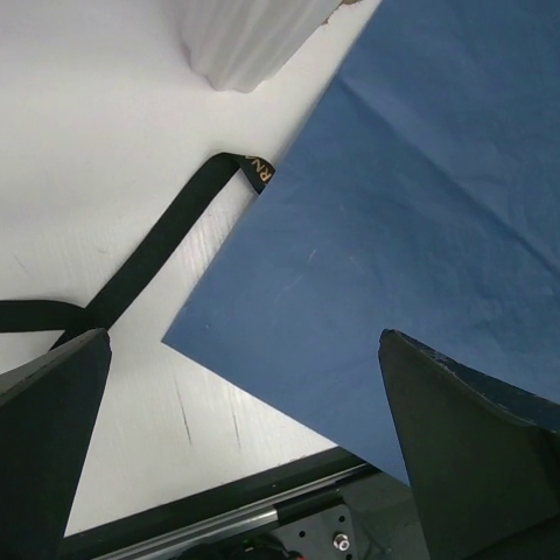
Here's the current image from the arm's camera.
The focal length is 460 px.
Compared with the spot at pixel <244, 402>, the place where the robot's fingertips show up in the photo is higher.
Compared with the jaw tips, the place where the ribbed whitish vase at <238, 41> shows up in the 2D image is higher.
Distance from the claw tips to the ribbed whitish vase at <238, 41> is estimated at 218 mm.
